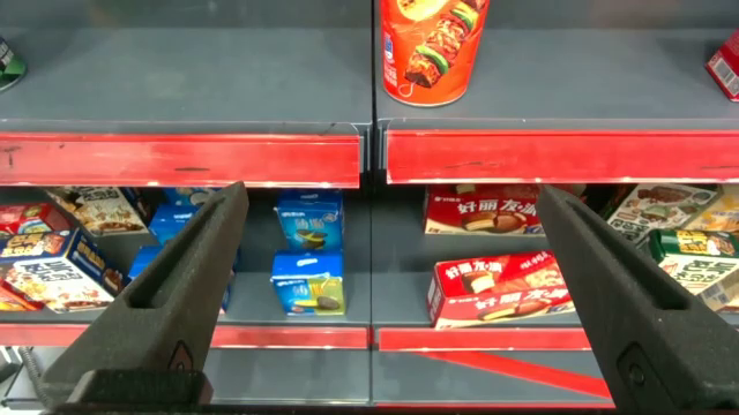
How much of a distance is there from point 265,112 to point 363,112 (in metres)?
0.07

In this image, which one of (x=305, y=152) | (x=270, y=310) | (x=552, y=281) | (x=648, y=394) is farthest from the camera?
(x=270, y=310)

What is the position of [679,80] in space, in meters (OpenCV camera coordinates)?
(0.252, -0.103, 0.305)

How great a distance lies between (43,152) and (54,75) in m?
0.09

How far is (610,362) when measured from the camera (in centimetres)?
8.8

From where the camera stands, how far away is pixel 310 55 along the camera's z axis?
333 millimetres

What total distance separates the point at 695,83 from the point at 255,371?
0.81m

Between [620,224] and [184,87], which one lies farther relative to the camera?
[620,224]

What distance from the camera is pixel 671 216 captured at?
24.47 inches

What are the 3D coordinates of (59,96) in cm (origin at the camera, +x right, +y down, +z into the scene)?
(-24.7, -8.8, 29.9)

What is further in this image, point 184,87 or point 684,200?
point 684,200

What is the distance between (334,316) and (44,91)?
463 mm

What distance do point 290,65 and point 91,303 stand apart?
0.54 m

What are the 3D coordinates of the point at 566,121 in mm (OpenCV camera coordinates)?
(145, -63, 276)

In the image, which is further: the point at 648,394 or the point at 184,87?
the point at 184,87

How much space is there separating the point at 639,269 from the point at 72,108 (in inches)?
14.42

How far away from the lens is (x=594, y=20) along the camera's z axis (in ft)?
1.20

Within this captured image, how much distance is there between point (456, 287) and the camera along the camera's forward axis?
0.53 metres

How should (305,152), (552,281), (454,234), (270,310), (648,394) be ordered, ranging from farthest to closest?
(454,234)
(270,310)
(552,281)
(305,152)
(648,394)

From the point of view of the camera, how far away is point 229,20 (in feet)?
1.23

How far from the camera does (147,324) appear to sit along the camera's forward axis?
0.07m

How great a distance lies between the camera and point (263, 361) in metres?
0.79

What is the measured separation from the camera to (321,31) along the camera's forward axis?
359mm
